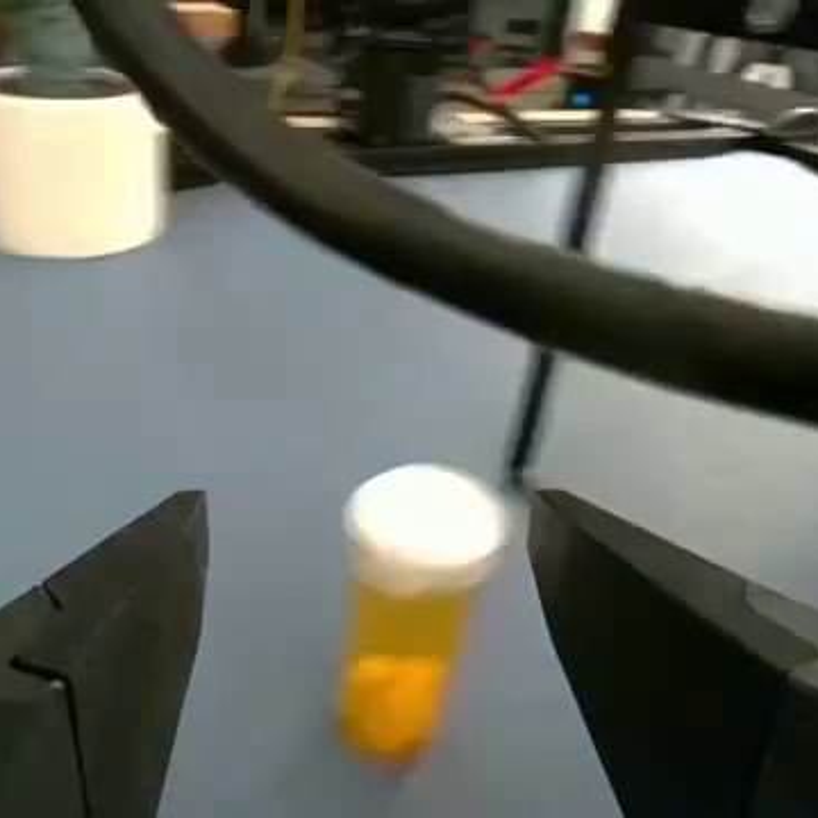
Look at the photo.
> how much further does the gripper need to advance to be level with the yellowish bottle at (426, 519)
around 0.9 in
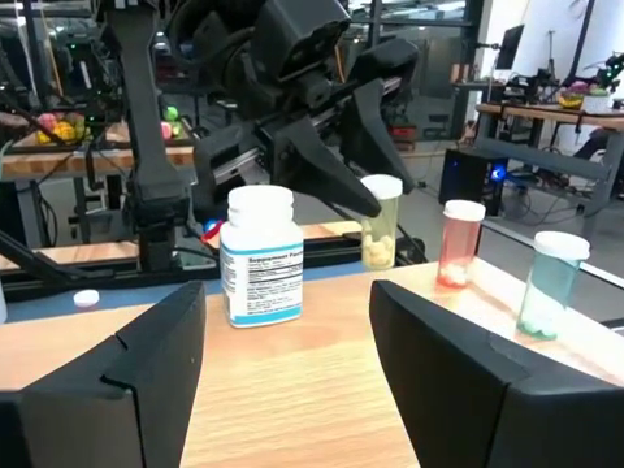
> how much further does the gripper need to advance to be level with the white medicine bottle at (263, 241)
around 5.3 in
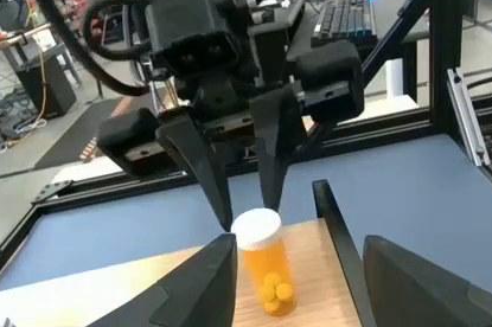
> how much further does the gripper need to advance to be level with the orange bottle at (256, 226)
around 3.7 in
